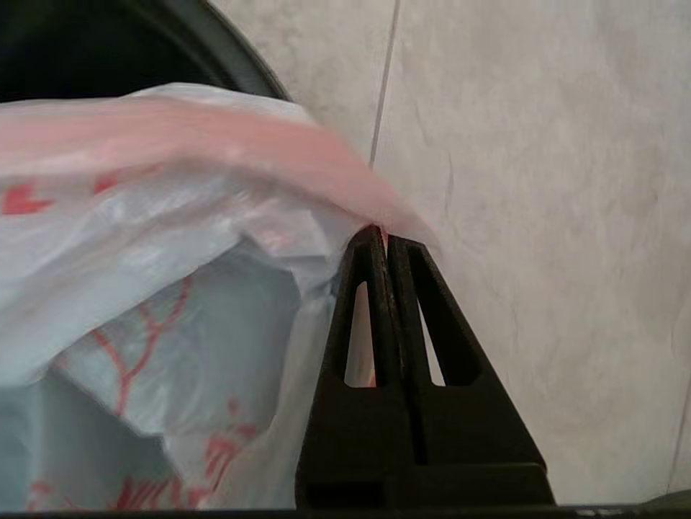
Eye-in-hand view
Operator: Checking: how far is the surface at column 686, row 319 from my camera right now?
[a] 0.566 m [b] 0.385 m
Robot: b
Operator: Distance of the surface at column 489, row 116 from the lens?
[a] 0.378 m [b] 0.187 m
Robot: a
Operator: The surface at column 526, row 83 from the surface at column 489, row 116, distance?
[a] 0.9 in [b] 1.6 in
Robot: b
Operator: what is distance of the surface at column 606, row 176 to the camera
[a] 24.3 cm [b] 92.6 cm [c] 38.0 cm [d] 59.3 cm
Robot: c
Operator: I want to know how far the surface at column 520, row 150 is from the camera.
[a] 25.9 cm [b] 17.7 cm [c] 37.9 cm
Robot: c
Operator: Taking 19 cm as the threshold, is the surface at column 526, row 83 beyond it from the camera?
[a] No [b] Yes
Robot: b
